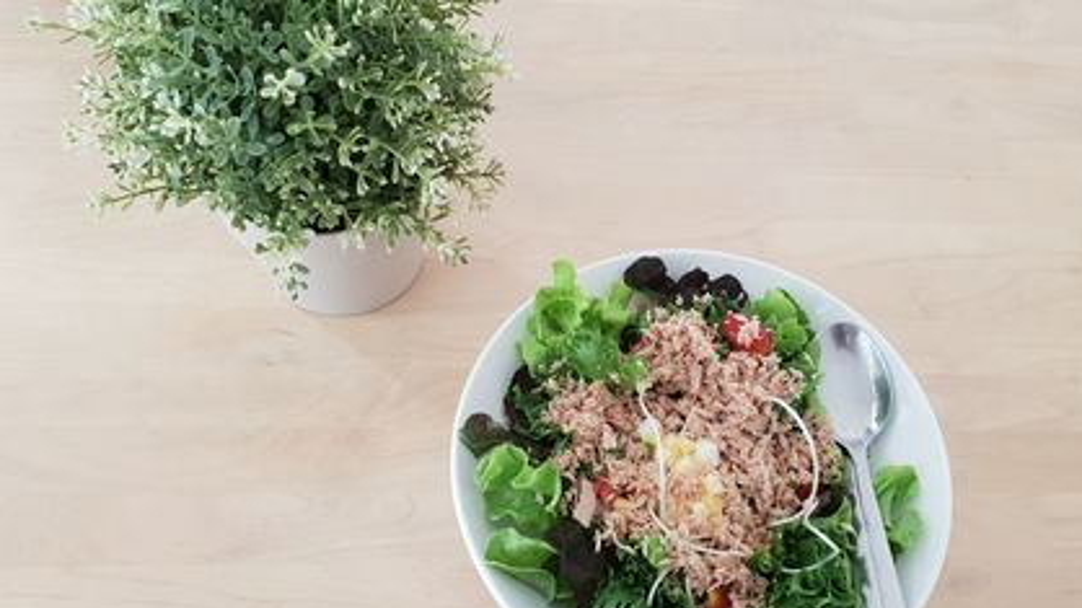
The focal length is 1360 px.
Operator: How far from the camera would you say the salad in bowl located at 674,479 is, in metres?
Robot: Roughly 0.62 metres from the viewpoint.
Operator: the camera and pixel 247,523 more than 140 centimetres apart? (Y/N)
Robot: N
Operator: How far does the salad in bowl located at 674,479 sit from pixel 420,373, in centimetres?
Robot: The distance is about 18 centimetres.
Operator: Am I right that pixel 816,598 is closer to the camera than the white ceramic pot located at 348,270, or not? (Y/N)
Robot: Y
